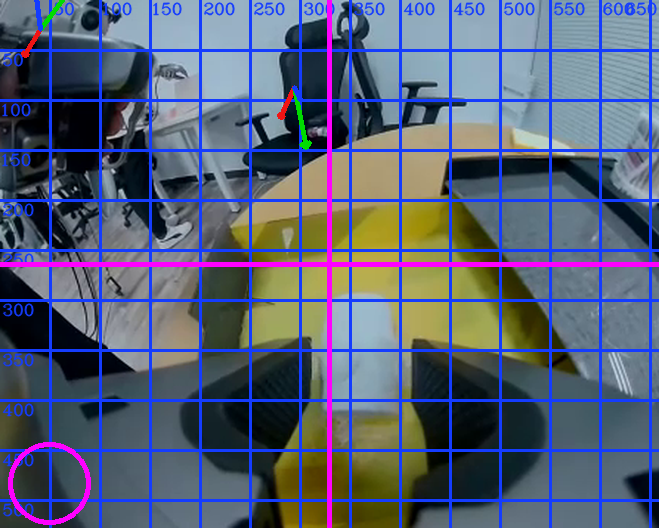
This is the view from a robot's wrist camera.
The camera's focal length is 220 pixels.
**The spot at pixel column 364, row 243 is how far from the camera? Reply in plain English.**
Around 19.4 centimeters.

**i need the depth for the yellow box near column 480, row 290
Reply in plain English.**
About 14.8 centimeters from the camera.

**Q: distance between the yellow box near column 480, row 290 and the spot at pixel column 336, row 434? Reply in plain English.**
Best guess: 14.0 centimeters.

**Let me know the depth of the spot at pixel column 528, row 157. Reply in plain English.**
Looks like 13.4 centimeters.

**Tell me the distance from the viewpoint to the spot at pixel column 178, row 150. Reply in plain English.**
Close to 191.5 centimeters.

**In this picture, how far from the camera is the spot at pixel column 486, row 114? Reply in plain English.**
Depth: 111.3 centimeters.

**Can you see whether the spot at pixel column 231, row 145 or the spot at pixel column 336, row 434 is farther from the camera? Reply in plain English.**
The spot at pixel column 231, row 145, I'd say.

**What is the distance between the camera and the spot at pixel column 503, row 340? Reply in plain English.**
The spot at pixel column 503, row 340 sits about 12.1 centimeters away.

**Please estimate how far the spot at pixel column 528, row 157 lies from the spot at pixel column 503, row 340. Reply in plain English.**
~15.8 centimeters

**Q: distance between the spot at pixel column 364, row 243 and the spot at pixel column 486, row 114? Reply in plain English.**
Approximately 173.7 centimeters.

